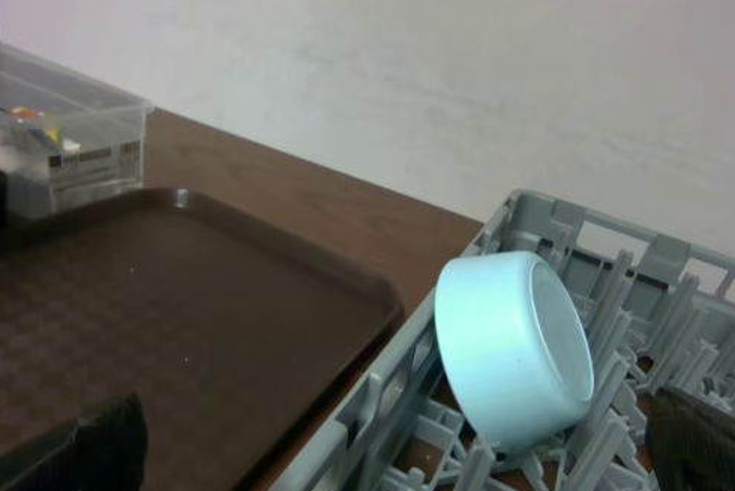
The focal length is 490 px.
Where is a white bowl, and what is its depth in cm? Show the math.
Location: (518, 346)
Edges: (480, 256), (546, 441)
Span in pixels = sqrt((546 - 480)^2 + (441 - 256)^2) = 196 px
True span ≈ 10.7 cm
Depth = focal length * true span / span in pixels = 490 * 10.7 / 196 = 26.8 cm
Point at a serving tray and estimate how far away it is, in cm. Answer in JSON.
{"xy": [152, 316], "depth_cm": 35.8}
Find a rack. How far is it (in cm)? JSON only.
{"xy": [420, 437], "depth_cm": 30.9}
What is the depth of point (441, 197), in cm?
64.6
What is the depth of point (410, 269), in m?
0.50
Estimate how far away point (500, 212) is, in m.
0.41
